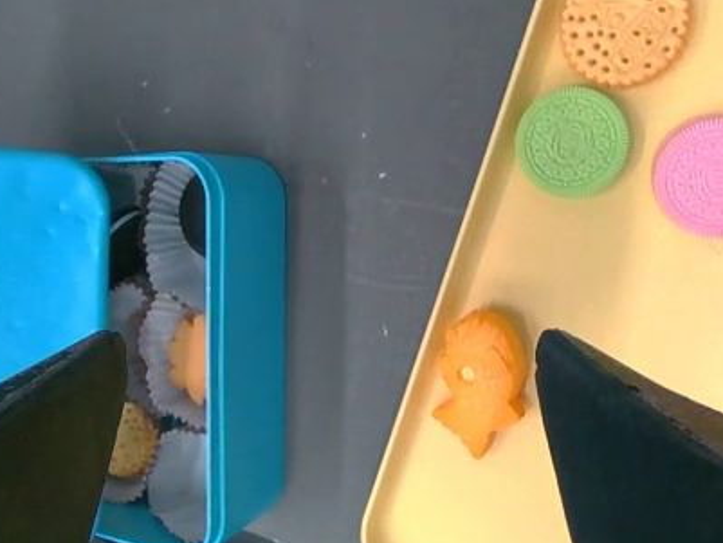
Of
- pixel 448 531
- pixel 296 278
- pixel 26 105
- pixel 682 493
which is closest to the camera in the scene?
pixel 682 493

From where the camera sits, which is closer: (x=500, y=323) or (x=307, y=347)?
(x=500, y=323)

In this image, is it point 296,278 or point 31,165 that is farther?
point 296,278

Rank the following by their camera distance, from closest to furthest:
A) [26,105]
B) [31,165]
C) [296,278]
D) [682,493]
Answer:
[682,493]
[31,165]
[296,278]
[26,105]

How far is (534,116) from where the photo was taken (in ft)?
0.930

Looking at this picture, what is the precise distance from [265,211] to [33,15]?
0.211m

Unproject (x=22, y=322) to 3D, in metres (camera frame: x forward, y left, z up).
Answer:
(0.283, 0.138, -0.020)

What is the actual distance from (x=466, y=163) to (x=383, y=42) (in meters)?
0.068

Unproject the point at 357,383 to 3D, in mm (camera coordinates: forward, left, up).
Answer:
(339, 2, -53)

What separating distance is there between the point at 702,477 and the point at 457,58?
0.822ft

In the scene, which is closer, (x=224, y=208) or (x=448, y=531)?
(x=224, y=208)

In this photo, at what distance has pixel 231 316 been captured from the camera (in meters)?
0.310

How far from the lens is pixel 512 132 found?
293 millimetres

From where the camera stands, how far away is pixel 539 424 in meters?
0.301

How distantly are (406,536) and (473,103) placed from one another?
0.199 metres

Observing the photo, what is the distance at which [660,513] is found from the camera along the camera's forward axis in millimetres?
95

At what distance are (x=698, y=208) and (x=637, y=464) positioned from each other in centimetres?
19.1

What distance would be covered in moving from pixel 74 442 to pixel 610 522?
0.289 ft

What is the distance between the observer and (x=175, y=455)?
357 millimetres

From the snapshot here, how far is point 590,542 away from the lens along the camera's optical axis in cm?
12.0

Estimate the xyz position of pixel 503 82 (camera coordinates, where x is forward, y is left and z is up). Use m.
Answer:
(0.298, -0.060, 0.080)

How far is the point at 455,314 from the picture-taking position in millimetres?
309

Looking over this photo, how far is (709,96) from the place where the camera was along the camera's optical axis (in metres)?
0.263
